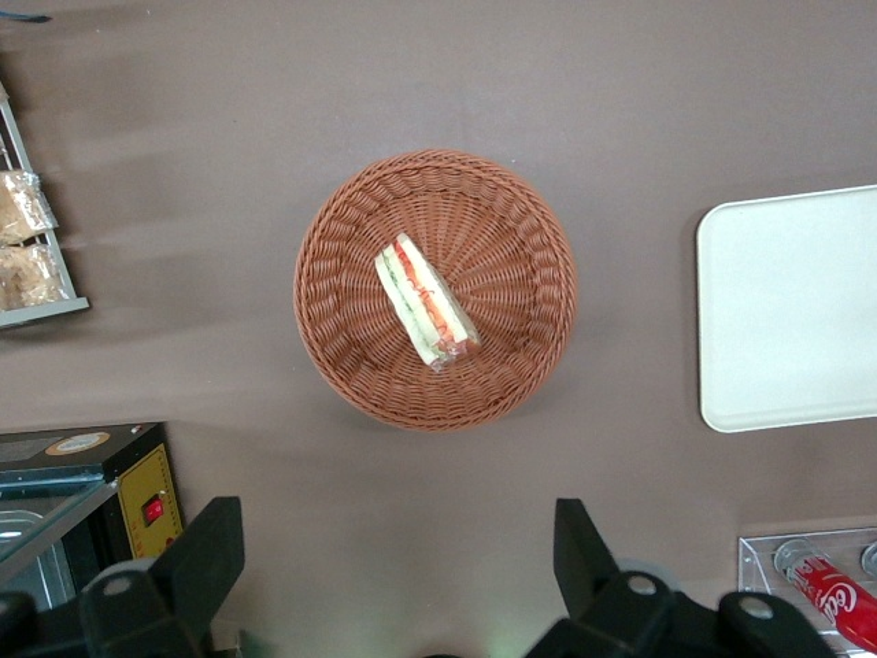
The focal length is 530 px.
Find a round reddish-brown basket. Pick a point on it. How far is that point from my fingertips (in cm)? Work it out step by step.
Where the fingertips would meet: pixel (402, 506), depth ≈ 16.3 cm
Round reddish-brown basket: pixel (476, 220), depth ≈ 57.1 cm
Forward = object depth - fingertip depth = 57.1 - 16.3 = 40.8 cm
Right of the fingertips ≈ 4.9 cm
Down from the fingertips ≈ -17.7 cm
Total distance = √(forward² + right² + down²) = √(40.8² + 4.9² + (-17.7)²) = 44.7 cm
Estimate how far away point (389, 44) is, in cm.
55.1
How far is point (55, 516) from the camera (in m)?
0.467
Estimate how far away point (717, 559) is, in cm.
66.9
